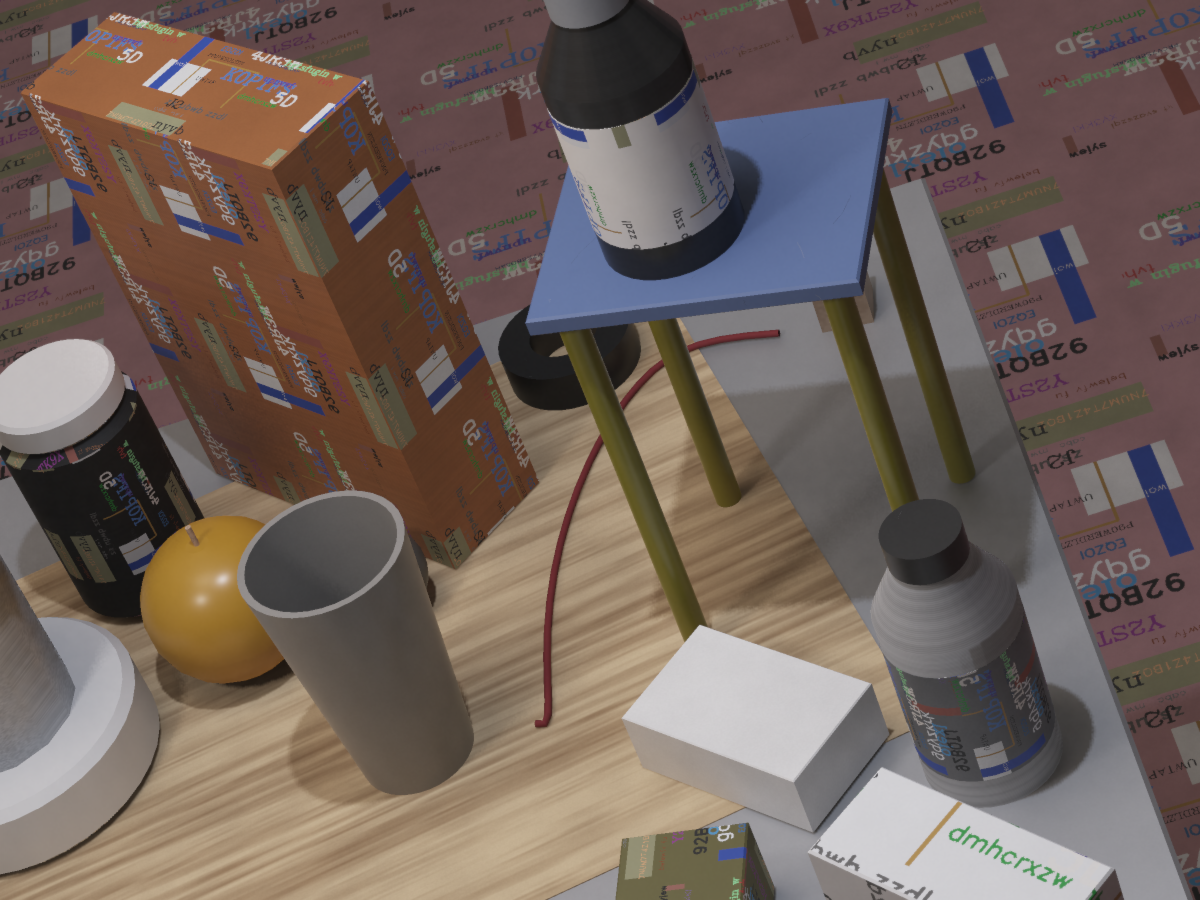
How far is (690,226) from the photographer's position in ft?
3.760

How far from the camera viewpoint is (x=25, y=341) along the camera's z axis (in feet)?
9.233

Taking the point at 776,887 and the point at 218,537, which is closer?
the point at 776,887

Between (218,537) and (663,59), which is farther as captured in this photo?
(218,537)

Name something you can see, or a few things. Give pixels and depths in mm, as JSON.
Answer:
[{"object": "block", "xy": [756, 727], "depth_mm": 1203}]

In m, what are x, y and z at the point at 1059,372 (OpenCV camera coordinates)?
(0.343, -0.058, 2.381)

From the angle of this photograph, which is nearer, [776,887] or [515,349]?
[776,887]

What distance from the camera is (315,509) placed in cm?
124.6

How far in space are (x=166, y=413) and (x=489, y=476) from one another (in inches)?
53.05

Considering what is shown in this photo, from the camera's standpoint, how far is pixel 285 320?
1307mm

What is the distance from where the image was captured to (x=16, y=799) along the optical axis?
1.289m

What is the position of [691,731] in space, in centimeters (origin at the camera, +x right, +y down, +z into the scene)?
(3.5, 10.7, 121.2)

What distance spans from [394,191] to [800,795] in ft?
0.967

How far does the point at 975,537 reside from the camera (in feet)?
4.224

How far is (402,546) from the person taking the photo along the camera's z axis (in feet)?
3.967

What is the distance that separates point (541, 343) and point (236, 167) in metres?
0.243

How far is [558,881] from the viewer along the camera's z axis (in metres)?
1.217

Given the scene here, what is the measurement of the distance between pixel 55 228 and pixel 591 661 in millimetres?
1732
